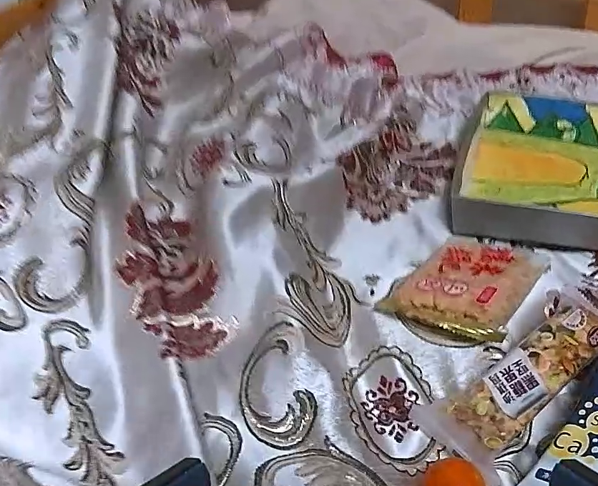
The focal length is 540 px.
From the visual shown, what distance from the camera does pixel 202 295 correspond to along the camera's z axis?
1.099 feet

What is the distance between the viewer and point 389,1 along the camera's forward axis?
0.67 metres

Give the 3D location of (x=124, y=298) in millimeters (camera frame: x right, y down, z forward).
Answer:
(-116, 33, 337)

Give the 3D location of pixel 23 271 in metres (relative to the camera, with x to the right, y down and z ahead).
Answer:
(-0.180, 0.012, 0.314)

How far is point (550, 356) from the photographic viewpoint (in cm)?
27.3

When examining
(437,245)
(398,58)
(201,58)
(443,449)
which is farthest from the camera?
(398,58)

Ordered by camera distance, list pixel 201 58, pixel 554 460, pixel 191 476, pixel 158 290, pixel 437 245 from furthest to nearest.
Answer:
pixel 201 58, pixel 437 245, pixel 158 290, pixel 554 460, pixel 191 476

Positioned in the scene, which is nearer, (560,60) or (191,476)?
(191,476)

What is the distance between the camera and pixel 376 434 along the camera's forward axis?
0.895ft

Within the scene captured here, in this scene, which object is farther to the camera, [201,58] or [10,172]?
[201,58]

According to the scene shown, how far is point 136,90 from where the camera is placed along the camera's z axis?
503 millimetres

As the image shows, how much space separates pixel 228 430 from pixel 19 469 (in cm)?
11.9

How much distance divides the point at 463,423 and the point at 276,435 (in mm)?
98

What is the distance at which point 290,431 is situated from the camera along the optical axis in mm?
263

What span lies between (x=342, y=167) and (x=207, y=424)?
0.27m

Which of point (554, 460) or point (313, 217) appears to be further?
point (313, 217)

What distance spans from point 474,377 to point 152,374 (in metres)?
0.19

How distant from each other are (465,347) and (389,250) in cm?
12.2

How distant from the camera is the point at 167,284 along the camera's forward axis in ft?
1.16

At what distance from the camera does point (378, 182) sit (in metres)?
0.49

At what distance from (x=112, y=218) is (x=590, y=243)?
0.37 meters

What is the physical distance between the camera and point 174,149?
0.51 m

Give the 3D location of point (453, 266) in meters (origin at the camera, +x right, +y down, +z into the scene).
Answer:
(0.105, 0.015, 0.352)
